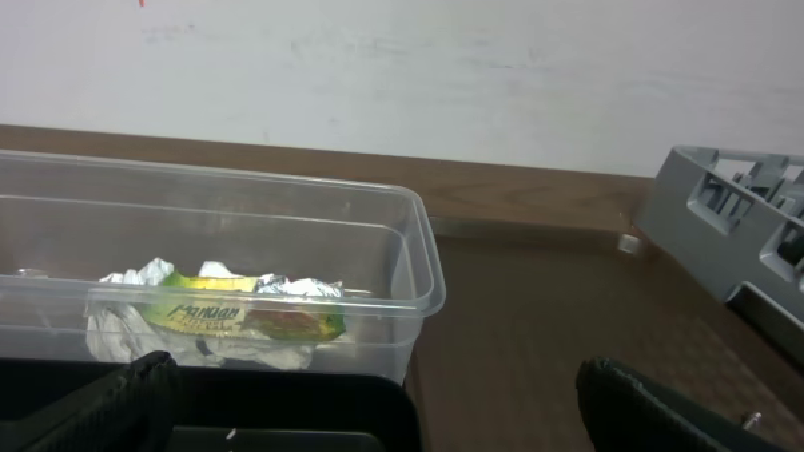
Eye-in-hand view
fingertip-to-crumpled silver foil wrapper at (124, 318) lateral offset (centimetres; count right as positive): -12.8
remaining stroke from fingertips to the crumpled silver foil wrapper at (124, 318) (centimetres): 10.3
